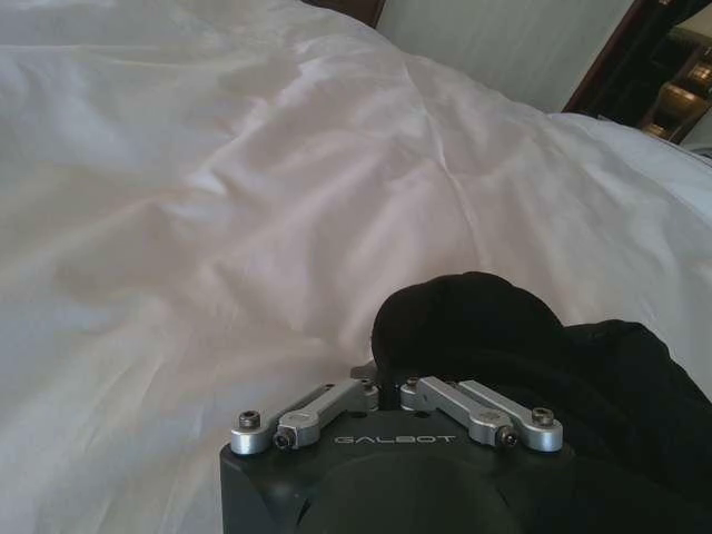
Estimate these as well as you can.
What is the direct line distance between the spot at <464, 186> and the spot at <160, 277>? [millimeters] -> 319 mm
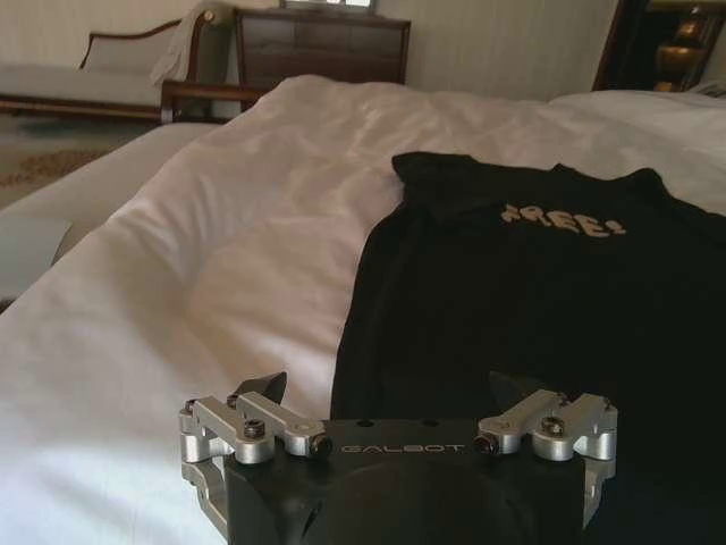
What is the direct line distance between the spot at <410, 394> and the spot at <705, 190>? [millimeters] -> 758 mm
